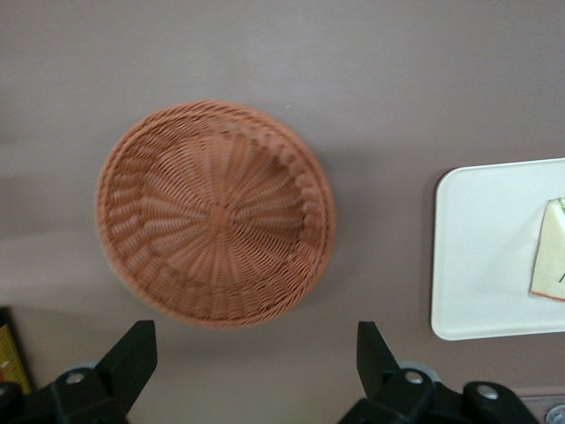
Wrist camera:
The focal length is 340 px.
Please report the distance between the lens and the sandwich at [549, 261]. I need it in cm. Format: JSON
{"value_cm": 48.4}
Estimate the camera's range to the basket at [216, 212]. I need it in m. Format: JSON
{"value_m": 0.455}
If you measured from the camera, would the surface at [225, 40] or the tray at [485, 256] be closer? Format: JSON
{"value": "surface at [225, 40]"}
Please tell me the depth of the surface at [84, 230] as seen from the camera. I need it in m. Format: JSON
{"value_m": 0.482}
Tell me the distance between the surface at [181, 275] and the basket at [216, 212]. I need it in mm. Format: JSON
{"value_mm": 109}
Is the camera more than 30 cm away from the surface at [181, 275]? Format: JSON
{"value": true}
